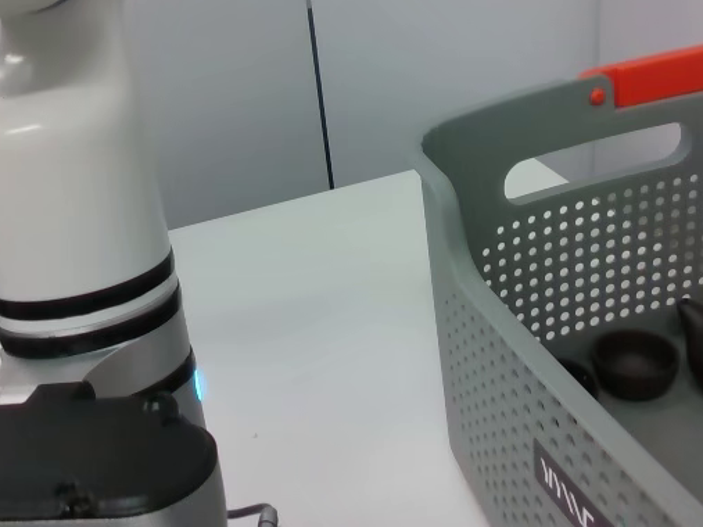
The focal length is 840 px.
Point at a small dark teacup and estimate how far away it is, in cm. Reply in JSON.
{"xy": [631, 361], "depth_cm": 50.8}
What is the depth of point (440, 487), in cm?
46.4
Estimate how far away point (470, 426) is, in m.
0.42
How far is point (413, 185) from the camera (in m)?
0.78
